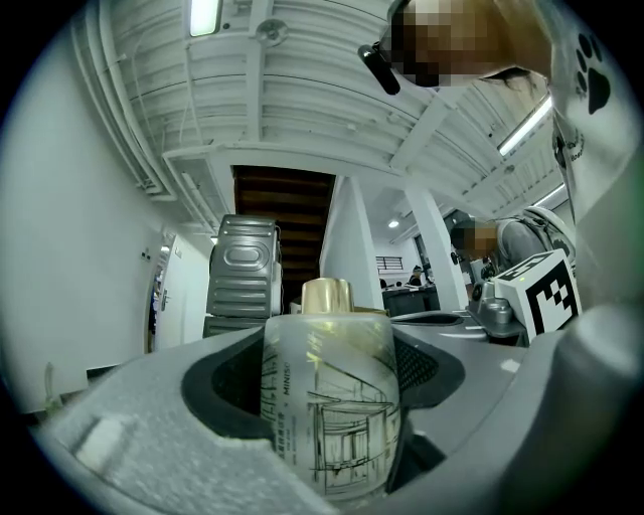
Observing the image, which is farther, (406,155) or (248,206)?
(248,206)

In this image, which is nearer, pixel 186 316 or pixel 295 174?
pixel 295 174

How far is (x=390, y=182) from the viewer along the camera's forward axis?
173.8cm

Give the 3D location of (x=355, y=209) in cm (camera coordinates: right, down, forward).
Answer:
(33.7, -47.7, 154.2)

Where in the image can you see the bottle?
(327, 412)

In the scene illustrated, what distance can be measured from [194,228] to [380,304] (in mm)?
3189

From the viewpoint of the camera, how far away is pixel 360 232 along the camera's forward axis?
4.701 feet

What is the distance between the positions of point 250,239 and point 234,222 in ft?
0.704

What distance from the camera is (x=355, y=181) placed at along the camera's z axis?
1670 mm

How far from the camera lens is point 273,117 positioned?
1.140m

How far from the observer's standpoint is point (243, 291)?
1.003m

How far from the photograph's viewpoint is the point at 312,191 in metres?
1.910

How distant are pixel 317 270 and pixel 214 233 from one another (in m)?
2.043

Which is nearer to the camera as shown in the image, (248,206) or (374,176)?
(374,176)

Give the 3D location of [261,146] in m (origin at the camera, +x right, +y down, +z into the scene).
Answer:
(-0.599, -1.046, 1.217)

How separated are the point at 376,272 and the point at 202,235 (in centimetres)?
362.8

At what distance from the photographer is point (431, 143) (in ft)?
4.527

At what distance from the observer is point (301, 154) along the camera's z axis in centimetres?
135.3
